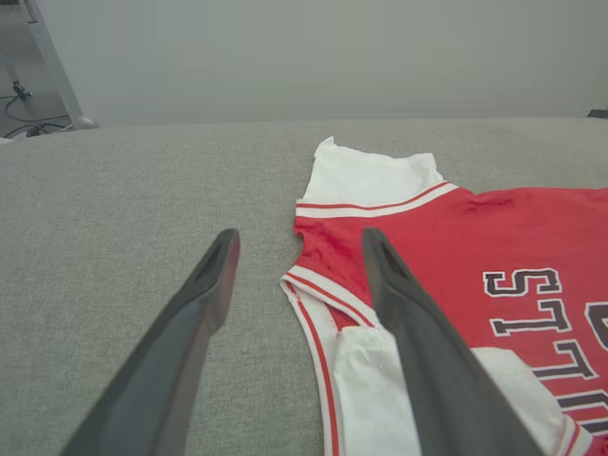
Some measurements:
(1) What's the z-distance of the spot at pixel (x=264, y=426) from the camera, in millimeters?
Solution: Around 167 mm
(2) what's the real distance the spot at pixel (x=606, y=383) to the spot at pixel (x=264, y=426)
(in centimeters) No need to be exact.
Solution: Around 21 cm
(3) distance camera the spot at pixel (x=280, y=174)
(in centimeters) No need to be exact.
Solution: Around 31 cm
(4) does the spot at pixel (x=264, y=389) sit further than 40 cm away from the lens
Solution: No
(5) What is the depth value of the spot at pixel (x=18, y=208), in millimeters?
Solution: Around 257 mm
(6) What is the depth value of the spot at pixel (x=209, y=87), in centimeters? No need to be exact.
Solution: Around 55 cm
